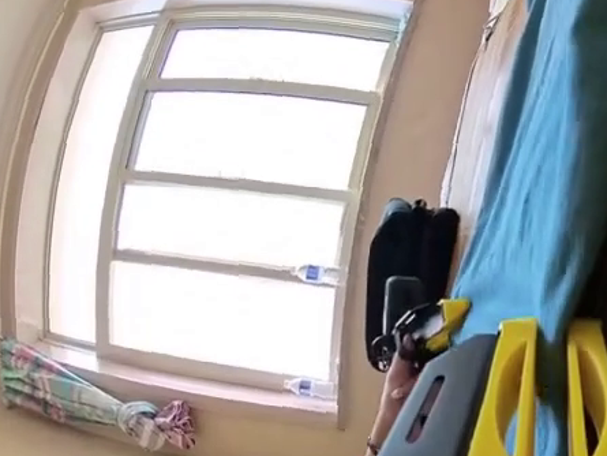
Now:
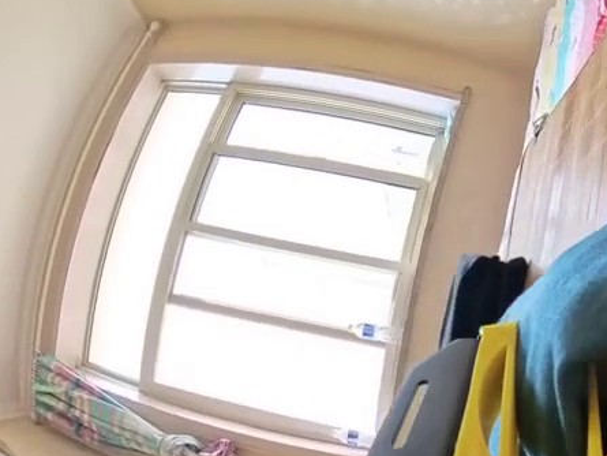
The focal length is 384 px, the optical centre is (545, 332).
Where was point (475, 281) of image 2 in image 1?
[390, 238]
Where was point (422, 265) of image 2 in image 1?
[367, 196]
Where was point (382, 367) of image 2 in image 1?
[332, 312]
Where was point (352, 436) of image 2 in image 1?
[304, 386]
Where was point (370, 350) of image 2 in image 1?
[318, 292]
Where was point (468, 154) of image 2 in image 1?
[421, 64]
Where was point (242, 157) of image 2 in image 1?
[177, 90]
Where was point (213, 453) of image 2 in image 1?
[168, 418]
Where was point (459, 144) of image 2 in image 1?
[411, 51]
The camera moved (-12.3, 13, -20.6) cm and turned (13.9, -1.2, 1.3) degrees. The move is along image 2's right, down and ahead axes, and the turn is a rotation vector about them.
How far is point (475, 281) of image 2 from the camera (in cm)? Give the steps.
Same point in image 1: (390, 238)
Lens distortion: too large to triangulate
Depth ≈ 97.2 cm
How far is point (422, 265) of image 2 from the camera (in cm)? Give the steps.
Same point in image 1: (367, 196)
Lens distortion: too large to triangulate
Depth ≈ 167.6 cm
